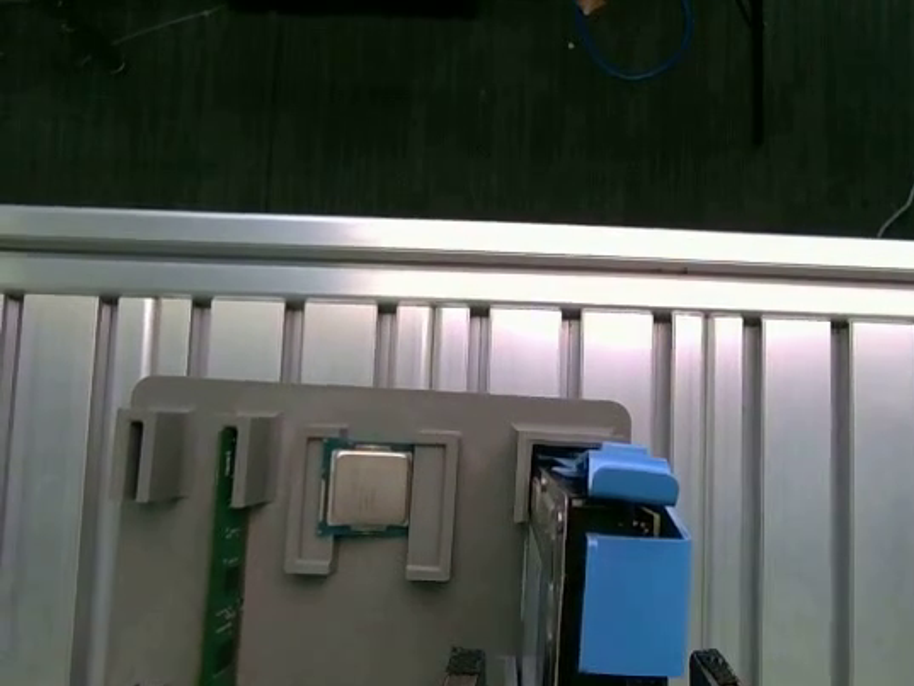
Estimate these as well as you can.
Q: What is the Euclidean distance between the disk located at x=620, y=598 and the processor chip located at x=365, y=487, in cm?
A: about 16.1 cm
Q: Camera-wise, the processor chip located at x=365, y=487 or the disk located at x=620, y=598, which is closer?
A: the disk
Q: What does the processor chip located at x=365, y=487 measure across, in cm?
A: about 3.1 cm
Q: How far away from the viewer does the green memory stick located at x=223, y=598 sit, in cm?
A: about 25.2 cm
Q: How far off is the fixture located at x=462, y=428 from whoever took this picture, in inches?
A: about 10.8 in
